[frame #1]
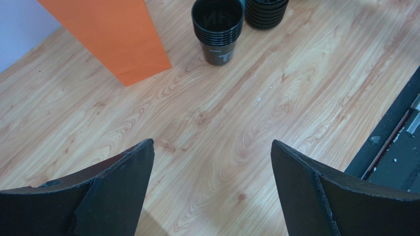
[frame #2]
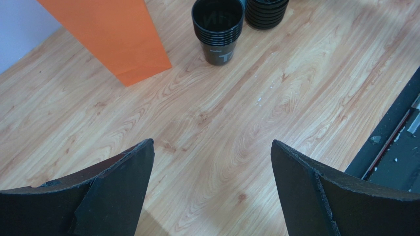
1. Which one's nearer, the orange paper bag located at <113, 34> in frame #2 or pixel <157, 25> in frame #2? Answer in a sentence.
It's the orange paper bag located at <113, 34> in frame #2.
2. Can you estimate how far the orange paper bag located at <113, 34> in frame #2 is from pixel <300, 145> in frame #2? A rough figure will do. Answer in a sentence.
That's roughly 39 centimetres.
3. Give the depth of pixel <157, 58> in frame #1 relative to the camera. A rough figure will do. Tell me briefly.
Somewhere near 43 centimetres.
